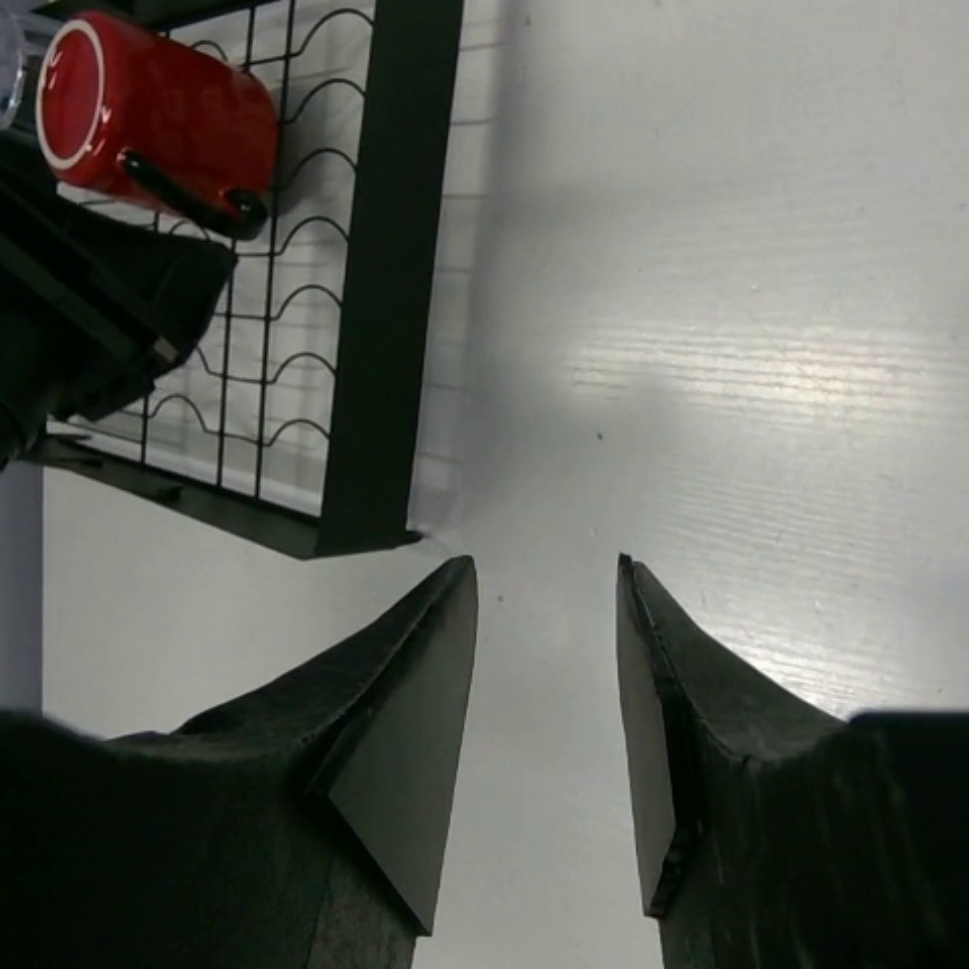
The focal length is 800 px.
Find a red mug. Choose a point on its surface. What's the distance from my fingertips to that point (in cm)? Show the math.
Where the fingertips would meet: at (542, 578), depth ≈ 14.9 cm
Red mug: at (148, 122), depth ≈ 37.5 cm
Ahead = object depth - fingertip depth = 37.5 - 14.9 = 22.6 cm
Right of the fingertips ≈ -19.7 cm
Down from the fingertips ≈ -19.0 cm
Straight-line distance = √(ahead² + right² + down²) = √(22.6² + (-19.7)² + (-19.0)²) = 35.5 cm
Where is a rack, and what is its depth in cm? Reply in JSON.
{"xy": [279, 439], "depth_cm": 45.0}
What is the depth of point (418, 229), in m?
0.358
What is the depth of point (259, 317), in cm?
45.0
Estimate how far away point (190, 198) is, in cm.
38.4
